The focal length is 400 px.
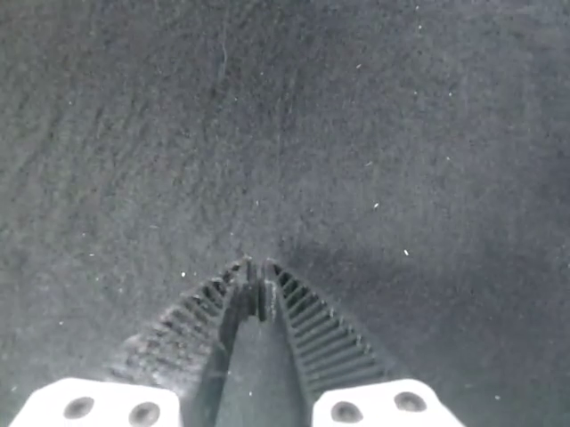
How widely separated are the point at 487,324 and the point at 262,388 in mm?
85

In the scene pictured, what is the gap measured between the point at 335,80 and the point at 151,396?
124 mm

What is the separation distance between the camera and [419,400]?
77mm

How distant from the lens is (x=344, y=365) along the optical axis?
0.089 metres

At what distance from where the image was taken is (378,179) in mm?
153

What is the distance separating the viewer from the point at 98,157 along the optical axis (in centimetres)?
15.5

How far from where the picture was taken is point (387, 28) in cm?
15.1

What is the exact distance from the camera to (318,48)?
0.154 m

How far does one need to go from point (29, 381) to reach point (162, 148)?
98 millimetres

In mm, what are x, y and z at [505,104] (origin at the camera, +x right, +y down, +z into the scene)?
(84, -38, 151)

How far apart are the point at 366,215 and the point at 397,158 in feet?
0.081

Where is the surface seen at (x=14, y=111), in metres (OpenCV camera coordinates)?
(-0.101, -0.037, 0.155)

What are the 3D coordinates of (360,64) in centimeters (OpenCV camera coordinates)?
(3.1, -5.5, 15.5)

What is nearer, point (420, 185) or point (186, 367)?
point (186, 367)

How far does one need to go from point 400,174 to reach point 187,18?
3.89 inches

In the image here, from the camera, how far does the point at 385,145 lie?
15.4 centimetres

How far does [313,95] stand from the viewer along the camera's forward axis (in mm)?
155

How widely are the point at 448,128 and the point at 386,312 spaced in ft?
0.239

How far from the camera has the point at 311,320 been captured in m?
0.100

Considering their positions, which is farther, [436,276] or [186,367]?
[436,276]
